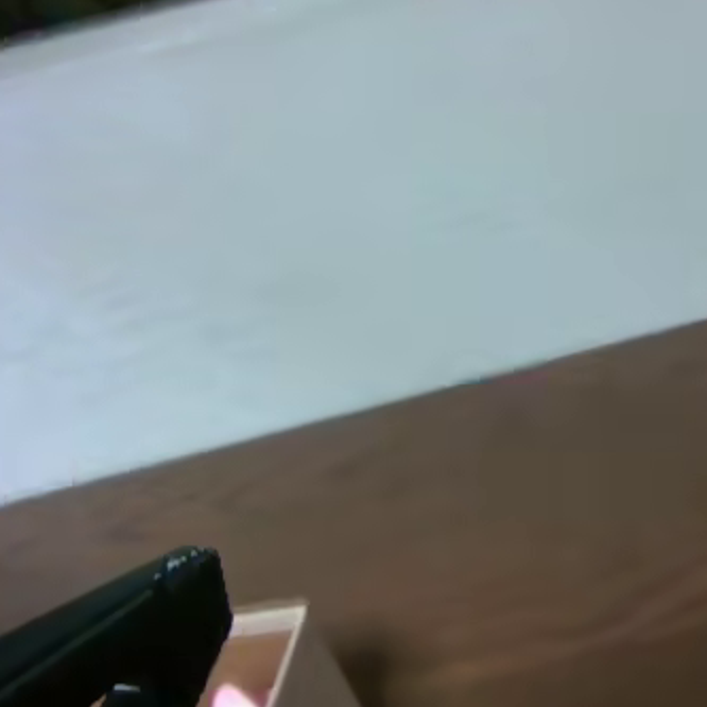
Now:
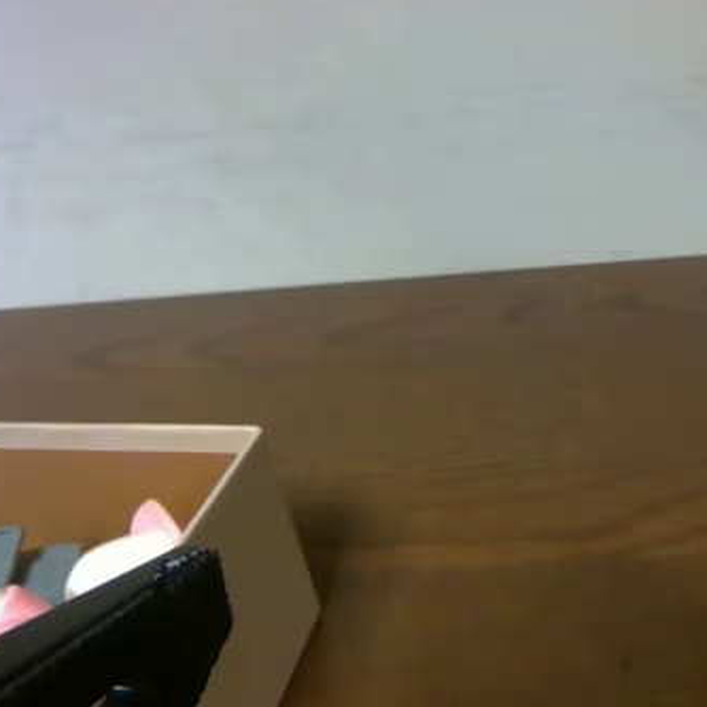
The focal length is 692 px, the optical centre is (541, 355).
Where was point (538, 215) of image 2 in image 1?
[505, 323]
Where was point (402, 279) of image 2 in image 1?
[393, 400]
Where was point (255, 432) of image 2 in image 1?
[303, 609]
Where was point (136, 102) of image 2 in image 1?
[133, 294]
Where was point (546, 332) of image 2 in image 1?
[530, 433]
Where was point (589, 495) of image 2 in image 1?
[589, 589]
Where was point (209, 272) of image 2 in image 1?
[217, 426]
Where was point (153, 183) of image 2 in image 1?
[157, 359]
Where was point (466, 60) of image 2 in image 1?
[417, 206]
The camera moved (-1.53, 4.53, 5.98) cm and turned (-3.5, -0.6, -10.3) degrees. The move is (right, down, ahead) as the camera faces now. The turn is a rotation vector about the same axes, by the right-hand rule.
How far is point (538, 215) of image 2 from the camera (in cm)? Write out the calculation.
Same point in image 1: (505, 323)
Lens distortion: small
With the camera's turn undone = (505, 323) rotated by (3.5, 0.6, 10.3) degrees = (522, 275)
Disparity in y = 275 - 215 = 60 px
Pixels from centre = 275 - 355 = -80 px
Depth = (focal length * move down - pixels from centre * move ahead) / disparity = (692 * 4.53 - (-80) * 5.98) / 60 = (3134.76 - (-478.4)) / 60 = 3613.16 / 60 = 60.2 cm
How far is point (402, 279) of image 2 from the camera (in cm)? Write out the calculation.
Same point in image 1: (393, 400)
Lens distortion: small
With the camera's turn undone = (393, 400) rotated by (3.5, 0.6, 10.3) degrees = (399, 331)
Disparity in y = 331 - 279 = 52 px
Pixels from centre = 331 - 355 = -24 px
Depth = (focal length * move down - pixels from centre * move ahead) / disparity = (692 * 4.53 - (-24) * 5.98) / 52 = (3134.76 - (-143.52)) / 52 = 3278.28 / 52 = 63.0 cm
